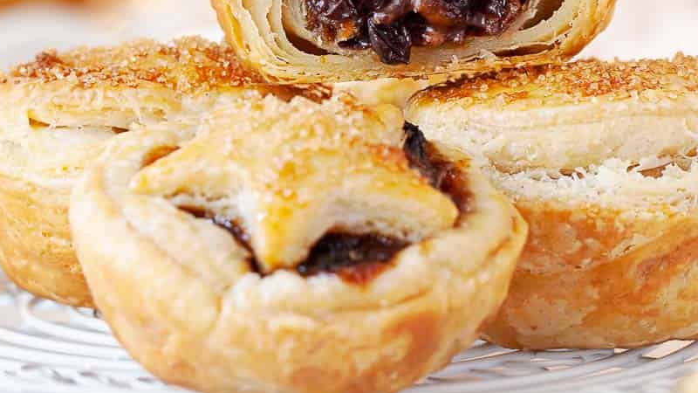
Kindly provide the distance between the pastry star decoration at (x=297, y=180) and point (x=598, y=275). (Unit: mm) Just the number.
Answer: 57
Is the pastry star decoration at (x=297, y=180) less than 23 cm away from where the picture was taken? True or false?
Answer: false
